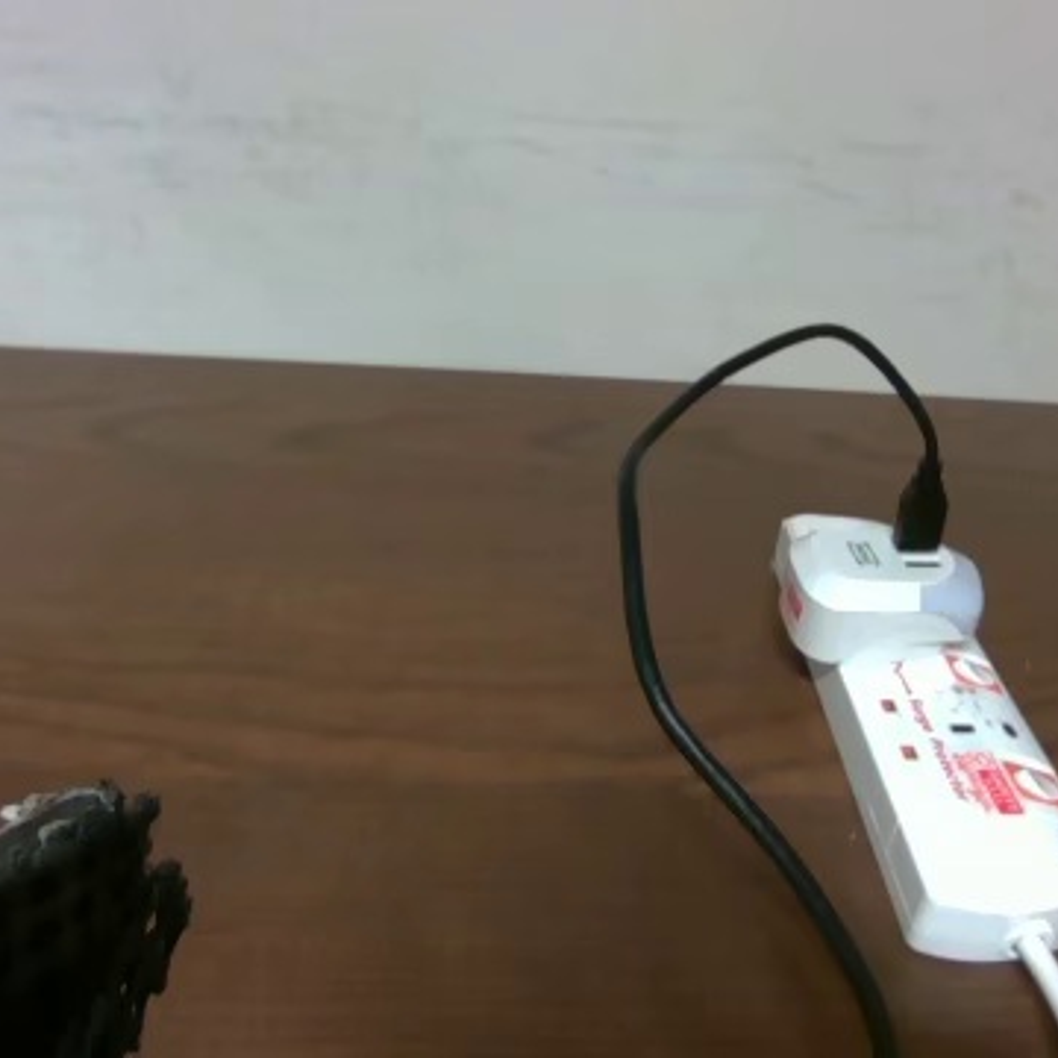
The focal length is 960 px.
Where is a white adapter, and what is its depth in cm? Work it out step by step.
Location: (965, 803)
Edge pixels: (856, 522), (1022, 952)
Span in pixels = sqrt((1022 - 856)^2 + (952 - 522)^2) = 461 px
Real span ≈ 15.4 cm
Distance from the camera = focal length * real span / span in pixels = 960 * 15.4 / 461 = 32.1 cm
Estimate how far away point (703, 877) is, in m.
0.293
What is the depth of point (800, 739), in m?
0.347
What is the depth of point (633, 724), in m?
0.348
